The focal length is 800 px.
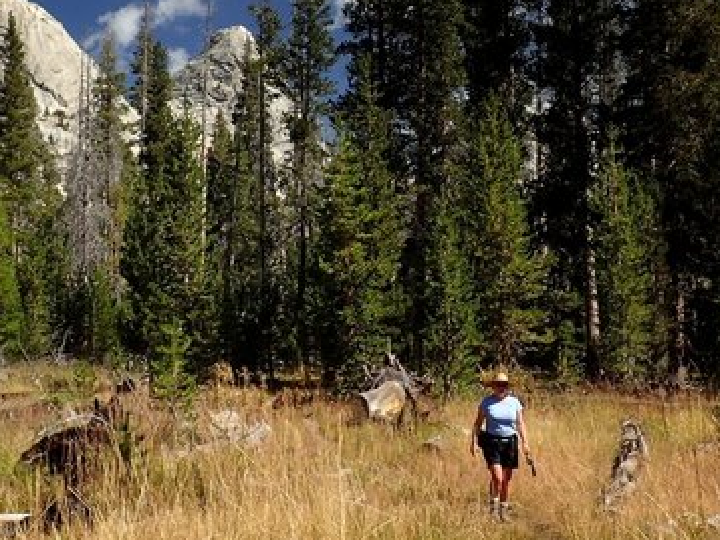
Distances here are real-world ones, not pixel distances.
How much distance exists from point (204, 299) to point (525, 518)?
18.6m

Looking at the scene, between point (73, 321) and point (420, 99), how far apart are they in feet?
79.1

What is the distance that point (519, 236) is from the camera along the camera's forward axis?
23.4 metres

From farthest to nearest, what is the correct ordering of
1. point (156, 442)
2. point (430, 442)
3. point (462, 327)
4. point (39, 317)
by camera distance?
1. point (39, 317)
2. point (462, 327)
3. point (430, 442)
4. point (156, 442)

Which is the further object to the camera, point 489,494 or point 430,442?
point 430,442

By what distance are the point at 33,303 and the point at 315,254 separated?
1972 centimetres

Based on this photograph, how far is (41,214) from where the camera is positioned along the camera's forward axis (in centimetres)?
4886

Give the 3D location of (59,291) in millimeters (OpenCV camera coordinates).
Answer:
(-16281, 1077, 42519)

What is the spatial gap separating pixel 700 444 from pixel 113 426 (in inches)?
305

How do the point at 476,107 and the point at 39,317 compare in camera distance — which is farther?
the point at 39,317

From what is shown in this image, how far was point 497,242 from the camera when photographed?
23.3 meters

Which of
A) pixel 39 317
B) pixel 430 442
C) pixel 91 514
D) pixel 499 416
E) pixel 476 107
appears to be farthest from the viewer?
pixel 39 317

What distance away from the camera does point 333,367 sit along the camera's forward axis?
79.3 feet

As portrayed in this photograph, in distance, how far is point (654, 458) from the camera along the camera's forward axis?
407 inches

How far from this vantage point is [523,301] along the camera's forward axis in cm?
2422

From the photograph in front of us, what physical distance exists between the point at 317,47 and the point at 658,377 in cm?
1982

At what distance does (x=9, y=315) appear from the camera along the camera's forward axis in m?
35.7

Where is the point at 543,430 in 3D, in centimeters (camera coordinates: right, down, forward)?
(325, 282, 1472)

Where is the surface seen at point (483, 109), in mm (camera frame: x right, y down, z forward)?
(4289, -5685, 27870)

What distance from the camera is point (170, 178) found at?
82.9ft

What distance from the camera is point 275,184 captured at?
4493 cm

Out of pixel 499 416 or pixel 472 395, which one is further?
pixel 472 395

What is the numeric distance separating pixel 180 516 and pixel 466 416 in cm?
1402
